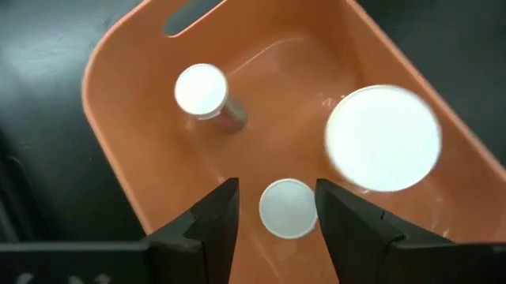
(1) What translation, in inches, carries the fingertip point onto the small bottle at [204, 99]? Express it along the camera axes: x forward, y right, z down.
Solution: 0.9, -1.4, -1.7
